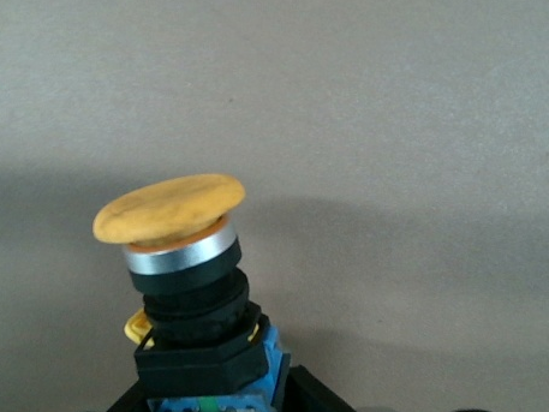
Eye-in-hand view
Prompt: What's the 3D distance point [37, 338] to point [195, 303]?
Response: 12.7 cm

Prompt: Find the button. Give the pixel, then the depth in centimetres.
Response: [184, 275], 10.7 cm

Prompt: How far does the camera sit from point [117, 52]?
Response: 18.6 cm

